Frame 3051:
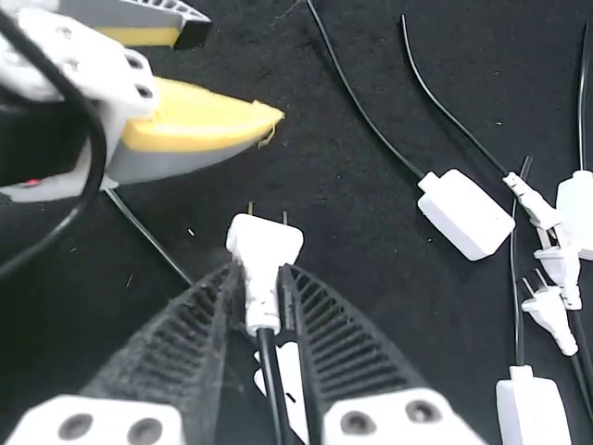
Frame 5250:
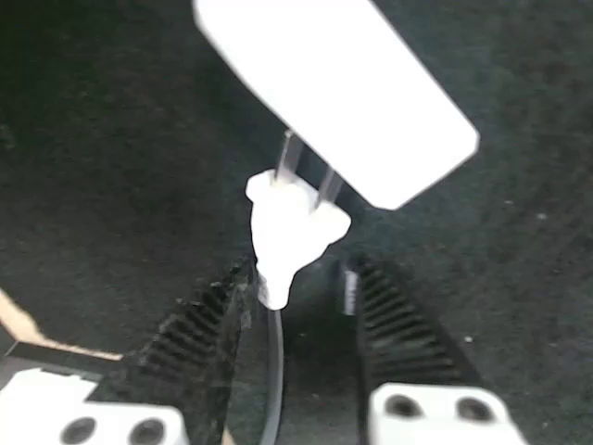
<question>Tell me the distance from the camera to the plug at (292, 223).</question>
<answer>approximately 99 mm</answer>
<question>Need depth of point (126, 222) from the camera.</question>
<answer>approximately 113 mm</answer>
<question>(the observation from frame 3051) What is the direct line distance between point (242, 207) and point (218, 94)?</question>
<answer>approximately 67 mm</answer>
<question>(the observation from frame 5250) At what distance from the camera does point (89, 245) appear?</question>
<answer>approximately 118 mm</answer>
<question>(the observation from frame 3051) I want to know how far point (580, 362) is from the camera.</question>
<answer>approximately 249 mm</answer>
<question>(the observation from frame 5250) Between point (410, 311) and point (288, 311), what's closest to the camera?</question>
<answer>point (410, 311)</answer>
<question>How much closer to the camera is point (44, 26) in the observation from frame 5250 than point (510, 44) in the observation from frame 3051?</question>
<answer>198 mm</answer>
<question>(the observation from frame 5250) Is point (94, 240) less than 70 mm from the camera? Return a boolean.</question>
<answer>false</answer>
